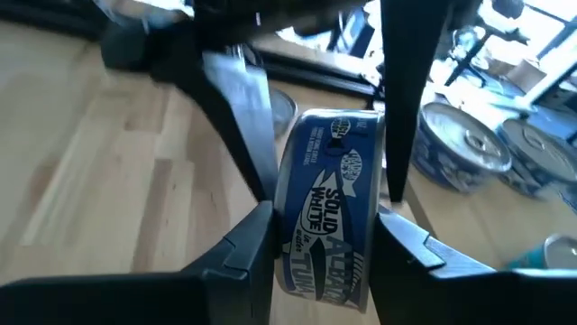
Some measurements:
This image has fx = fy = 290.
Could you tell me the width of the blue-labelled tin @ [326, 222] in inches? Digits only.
1.3
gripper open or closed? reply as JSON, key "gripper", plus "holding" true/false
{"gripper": "closed", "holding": true}
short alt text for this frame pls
Wrist view above a wooden tabletop
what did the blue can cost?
can't tell from the photo
